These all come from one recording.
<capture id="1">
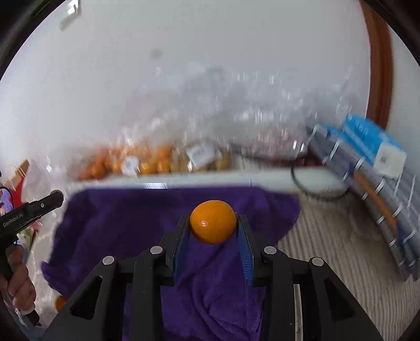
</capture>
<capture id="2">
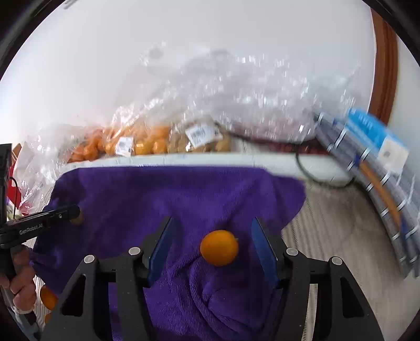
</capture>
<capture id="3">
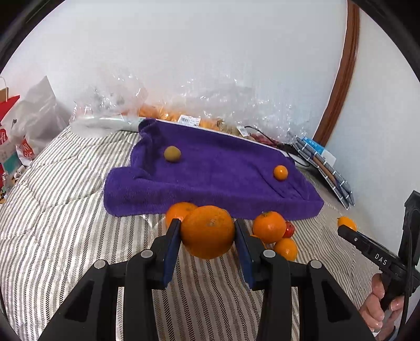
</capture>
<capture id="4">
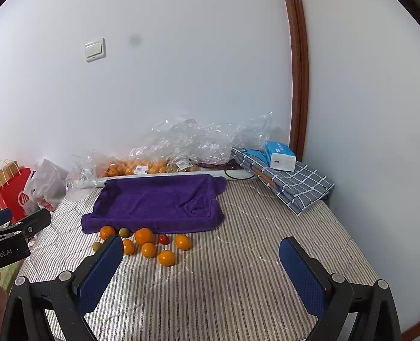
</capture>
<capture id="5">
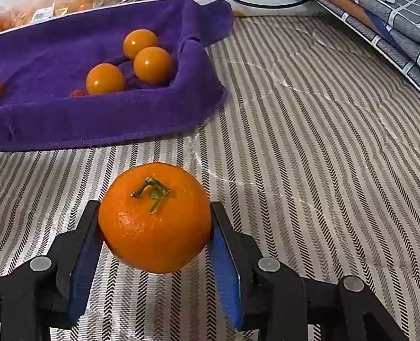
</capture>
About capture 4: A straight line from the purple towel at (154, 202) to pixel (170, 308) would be 0.314 metres long.
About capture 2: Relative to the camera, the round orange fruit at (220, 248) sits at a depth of 0.128 metres.
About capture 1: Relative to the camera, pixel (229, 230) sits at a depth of 0.107 metres.
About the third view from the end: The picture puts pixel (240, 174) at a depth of 0.301 metres.
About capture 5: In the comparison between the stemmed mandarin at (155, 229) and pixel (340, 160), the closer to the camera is the stemmed mandarin at (155, 229).
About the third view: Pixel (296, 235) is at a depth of 0.215 metres.
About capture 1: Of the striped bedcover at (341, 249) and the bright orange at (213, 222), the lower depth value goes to the bright orange.
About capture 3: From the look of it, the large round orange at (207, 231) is 0.104 metres from the camera.
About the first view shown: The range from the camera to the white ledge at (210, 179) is 0.227 metres.
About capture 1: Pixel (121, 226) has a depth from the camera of 0.218 metres.
